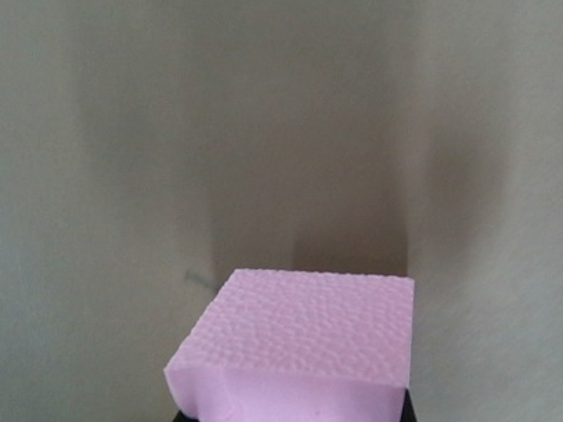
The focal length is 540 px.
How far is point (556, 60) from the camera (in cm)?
16.1
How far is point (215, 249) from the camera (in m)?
0.199
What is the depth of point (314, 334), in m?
0.139
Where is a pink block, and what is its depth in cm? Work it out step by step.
Pixel: (291, 371)
Edges: (181, 410), (398, 421)
Span in pixels = √((398 - 181)² + (421 - 410)²) = 217 px
True span ≈ 5.4 cm
Distance = focal length × true span / span in pixels = 540 × 5.4 / 217 = 13.4 cm
